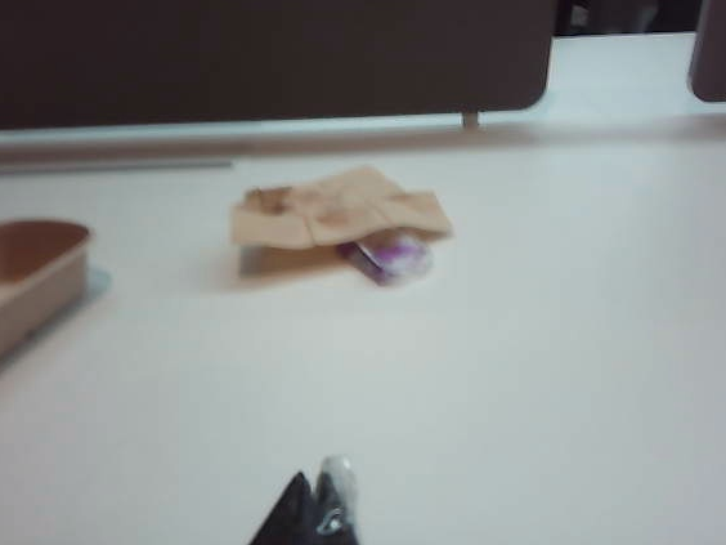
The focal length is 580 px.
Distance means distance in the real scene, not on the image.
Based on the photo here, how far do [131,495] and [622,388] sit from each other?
0.913 feet

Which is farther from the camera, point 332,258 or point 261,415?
point 332,258

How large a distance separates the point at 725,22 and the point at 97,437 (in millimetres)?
844

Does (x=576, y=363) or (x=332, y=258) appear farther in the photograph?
(x=332, y=258)

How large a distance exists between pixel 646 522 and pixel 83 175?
692 millimetres

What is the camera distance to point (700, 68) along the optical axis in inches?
30.60

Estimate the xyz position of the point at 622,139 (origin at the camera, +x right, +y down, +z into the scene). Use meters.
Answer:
(0.333, -0.170, 0.745)

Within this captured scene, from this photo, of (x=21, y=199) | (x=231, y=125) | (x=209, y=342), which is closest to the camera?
(x=209, y=342)

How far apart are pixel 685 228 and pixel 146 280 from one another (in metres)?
0.474

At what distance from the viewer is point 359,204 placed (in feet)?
1.732

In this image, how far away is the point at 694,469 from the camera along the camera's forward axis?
29.6 centimetres

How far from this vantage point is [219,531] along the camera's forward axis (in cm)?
28.1

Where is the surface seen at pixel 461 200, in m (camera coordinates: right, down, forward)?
(0.102, -0.075, 0.604)

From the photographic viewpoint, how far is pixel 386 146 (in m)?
0.767

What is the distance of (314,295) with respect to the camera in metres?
0.457

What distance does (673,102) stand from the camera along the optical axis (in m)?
0.886

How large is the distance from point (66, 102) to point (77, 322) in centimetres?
49.6

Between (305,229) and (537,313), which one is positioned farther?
(305,229)

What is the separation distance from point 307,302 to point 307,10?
455mm

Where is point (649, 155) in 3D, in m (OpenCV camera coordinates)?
(0.342, -0.140, 0.693)

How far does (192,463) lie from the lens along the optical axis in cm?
31.8

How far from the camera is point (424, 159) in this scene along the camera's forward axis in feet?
2.346

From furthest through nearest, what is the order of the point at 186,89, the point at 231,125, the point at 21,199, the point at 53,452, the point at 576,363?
the point at 231,125 → the point at 186,89 → the point at 21,199 → the point at 576,363 → the point at 53,452
